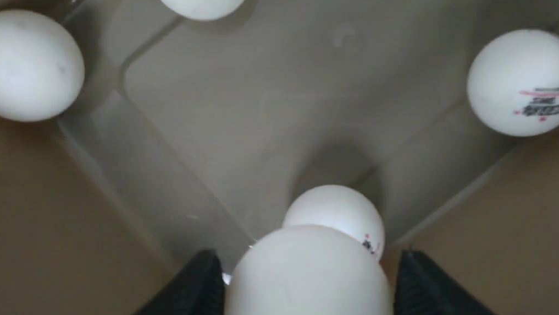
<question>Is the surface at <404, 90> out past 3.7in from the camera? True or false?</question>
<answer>true</answer>
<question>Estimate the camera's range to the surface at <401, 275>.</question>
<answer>The surface at <401, 275> sits about 109mm away.</answer>
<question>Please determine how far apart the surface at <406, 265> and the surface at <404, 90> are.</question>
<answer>It comes to 115mm.</answer>
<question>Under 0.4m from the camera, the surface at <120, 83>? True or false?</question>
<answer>true</answer>
